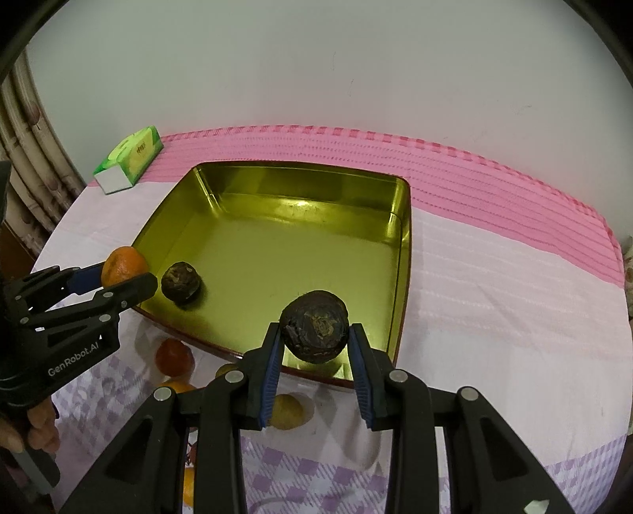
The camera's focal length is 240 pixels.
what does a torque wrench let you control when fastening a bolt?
how tight it gets

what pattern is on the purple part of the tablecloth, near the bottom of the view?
checked gingham

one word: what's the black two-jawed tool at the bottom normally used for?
gripping

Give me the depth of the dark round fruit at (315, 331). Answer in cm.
10.8

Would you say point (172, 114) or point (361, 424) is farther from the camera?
point (172, 114)

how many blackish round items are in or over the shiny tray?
two

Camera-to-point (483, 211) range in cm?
23.6

